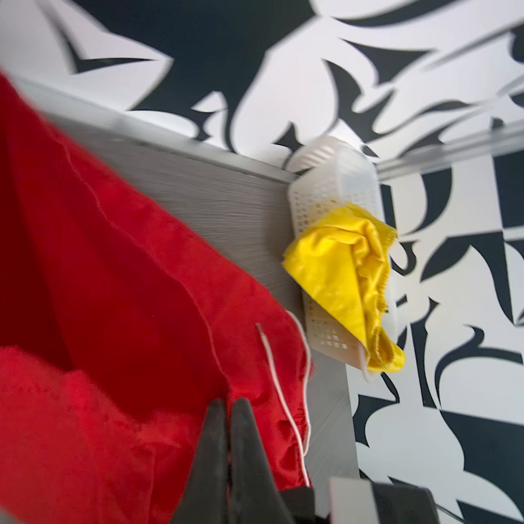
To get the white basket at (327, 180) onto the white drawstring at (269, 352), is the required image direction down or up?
down
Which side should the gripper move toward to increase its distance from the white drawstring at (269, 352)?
left
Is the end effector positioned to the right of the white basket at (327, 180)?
no
